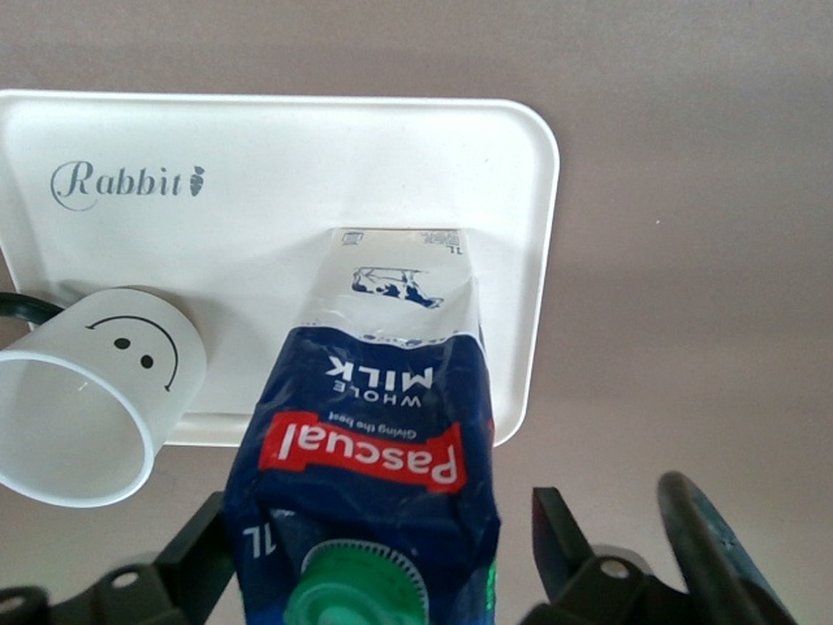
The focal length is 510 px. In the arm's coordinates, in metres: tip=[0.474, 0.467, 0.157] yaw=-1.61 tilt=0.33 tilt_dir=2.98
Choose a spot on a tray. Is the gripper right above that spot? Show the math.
Tray: at (203, 201)
Where the gripper would land: (409, 303)
Offset right in the picture ≈ -0.113 m
Offset up in the picture ≈ 0.063 m
Picture right, in the arm's axes = (cos(yaw), sin(yaw)) = (cos(-1.61), sin(-1.61)) = (-0.039, -0.999)
Picture up, in the arm's axes = (-sin(yaw), cos(yaw)) = (0.999, -0.039)
Move = offset right * picture right + offset up * picture up = -0.113 * (-0.039, -0.999) + 0.063 * (0.999, -0.039) = (0.067, 0.110) m
Target = tip + move = (0.474, 0.467) + (0.067, 0.110) = (0.541, 0.577) m
Length of the move = sqrt(0.067^2 + 0.110^2) = 0.129 m
Lined up (within 0.02 m)? 0.129 >= 0.02, so no
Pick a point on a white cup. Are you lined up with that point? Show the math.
White cup: at (102, 423)
Where the gripper would land: (409, 303)
Offset right in the picture ≈ -0.174 m
Offset up in the picture ≈ -0.054 m
Picture right, in the arm's axes = (cos(yaw), sin(yaw)) = (cos(-1.61), sin(-1.61)) = (-0.039, -0.999)
Picture up, in the arm's axes = (-sin(yaw), cos(yaw)) = (0.999, -0.039)
Move = offset right * picture right + offset up * picture up = -0.174 * (-0.039, -0.999) + (-0.054) * (0.999, -0.039) = (-0.047, 0.176) m
Target = tip + move = (0.474, 0.467) + (-0.047, 0.176) = (0.427, 0.643) m
Length of the move = sqrt((-0.047)^2 + 0.176^2) = 0.182 m
Lined up (within 0.02 m)? 0.182 >= 0.02, so no
